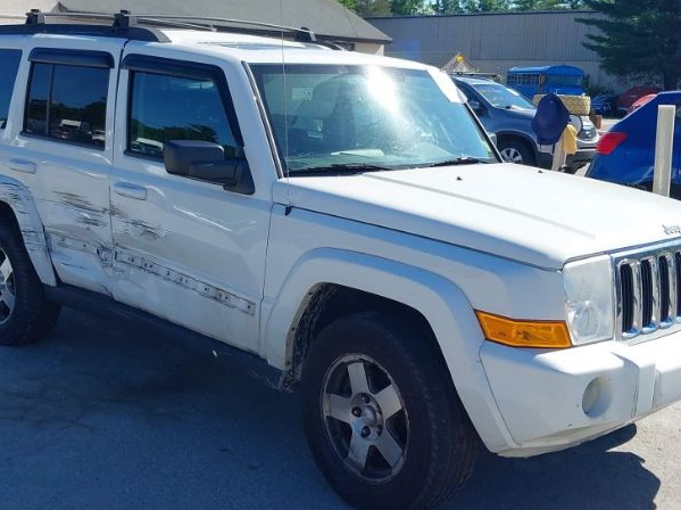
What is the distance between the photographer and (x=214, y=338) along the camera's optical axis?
4.86 meters

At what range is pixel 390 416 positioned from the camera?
162 inches

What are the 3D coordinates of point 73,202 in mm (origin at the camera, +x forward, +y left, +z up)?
(5602, 1567, 309)

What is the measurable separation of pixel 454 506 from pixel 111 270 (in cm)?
229

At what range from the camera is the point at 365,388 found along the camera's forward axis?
419cm

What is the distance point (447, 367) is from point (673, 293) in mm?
1103

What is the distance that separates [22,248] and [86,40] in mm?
1405

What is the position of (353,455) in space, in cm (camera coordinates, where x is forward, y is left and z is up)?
(428, -5, -87)

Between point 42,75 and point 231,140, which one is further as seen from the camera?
point 42,75

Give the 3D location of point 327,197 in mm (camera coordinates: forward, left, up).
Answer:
(4256, 56, 252)

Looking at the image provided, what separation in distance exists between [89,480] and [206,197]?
144cm

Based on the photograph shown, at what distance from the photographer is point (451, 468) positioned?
394cm

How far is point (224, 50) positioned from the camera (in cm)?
496

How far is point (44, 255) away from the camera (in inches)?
231

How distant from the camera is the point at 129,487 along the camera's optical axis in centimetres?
440

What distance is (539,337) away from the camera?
3.70m

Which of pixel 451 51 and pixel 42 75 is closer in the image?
pixel 42 75

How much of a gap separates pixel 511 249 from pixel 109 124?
2.64 m

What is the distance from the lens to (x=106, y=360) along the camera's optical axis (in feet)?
20.3

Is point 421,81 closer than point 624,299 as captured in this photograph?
No

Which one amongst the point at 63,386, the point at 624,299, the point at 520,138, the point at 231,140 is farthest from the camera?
the point at 520,138

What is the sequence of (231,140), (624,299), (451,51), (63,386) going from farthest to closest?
(451,51)
(63,386)
(231,140)
(624,299)

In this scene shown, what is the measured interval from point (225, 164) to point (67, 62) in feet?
5.97
